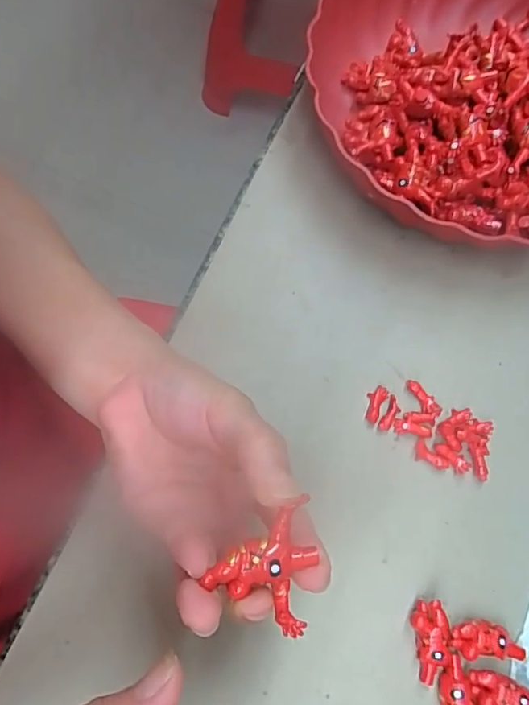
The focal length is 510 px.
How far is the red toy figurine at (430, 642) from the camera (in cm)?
27.0
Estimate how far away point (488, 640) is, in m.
0.267
